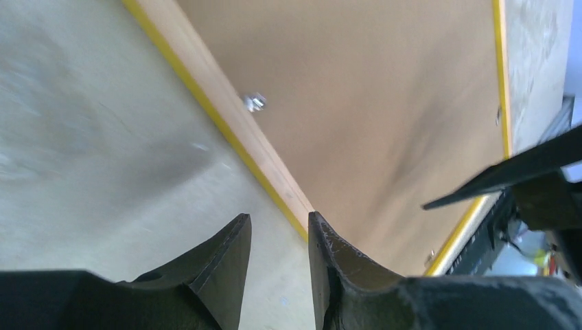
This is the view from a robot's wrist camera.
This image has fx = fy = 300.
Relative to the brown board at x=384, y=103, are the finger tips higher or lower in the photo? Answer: Lower
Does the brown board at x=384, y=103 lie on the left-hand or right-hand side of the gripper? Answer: Right
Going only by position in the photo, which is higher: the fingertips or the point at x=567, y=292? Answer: The fingertips
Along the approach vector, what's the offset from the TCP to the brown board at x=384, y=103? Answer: 13.1 centimetres
